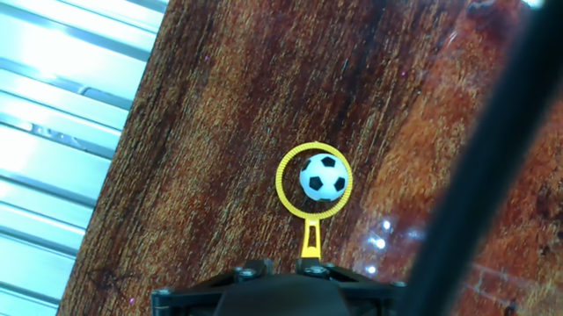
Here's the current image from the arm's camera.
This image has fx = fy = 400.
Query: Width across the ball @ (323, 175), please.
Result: About 33 millimetres.
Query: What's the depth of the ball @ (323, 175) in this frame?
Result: About 278 millimetres.
